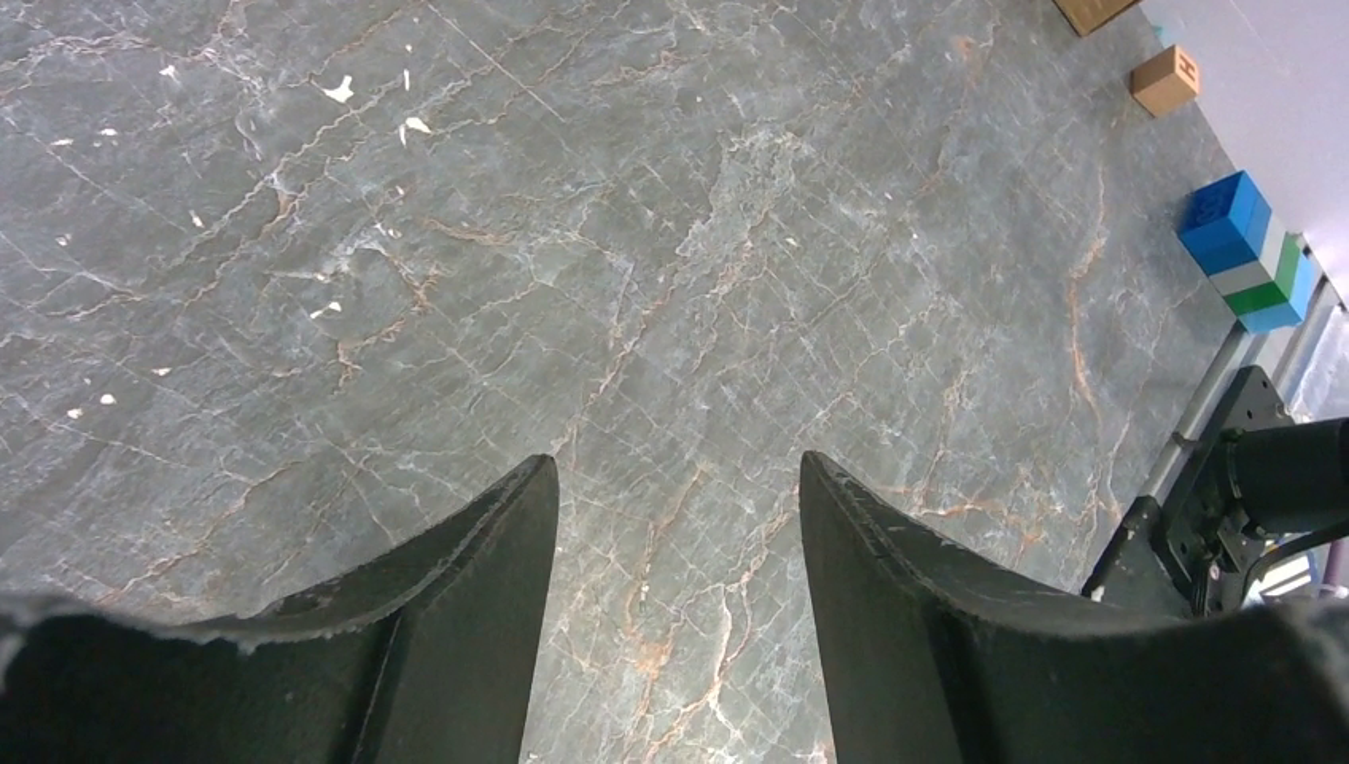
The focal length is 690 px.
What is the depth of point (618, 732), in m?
0.220
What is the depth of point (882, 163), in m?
0.347
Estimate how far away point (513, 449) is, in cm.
22.6
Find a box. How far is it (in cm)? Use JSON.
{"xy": [1163, 80], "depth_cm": 48.5}
